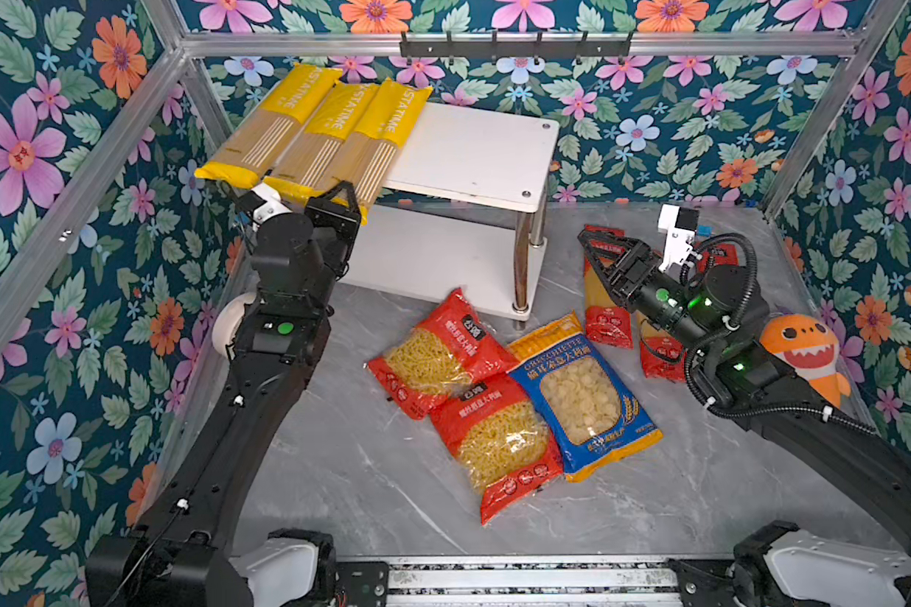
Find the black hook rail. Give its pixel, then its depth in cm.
(619, 48), 93.7 cm
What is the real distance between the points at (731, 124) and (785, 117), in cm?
10.1
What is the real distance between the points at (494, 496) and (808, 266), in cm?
82.3
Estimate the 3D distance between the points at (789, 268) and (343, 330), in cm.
95.9
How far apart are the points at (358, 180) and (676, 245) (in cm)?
43.1
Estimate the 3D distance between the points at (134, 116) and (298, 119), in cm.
24.0
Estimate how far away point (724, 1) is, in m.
0.902
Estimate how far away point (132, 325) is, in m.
0.876
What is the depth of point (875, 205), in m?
0.949
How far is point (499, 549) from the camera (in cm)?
79.8
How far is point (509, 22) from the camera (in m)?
0.936
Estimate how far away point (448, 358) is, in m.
0.936
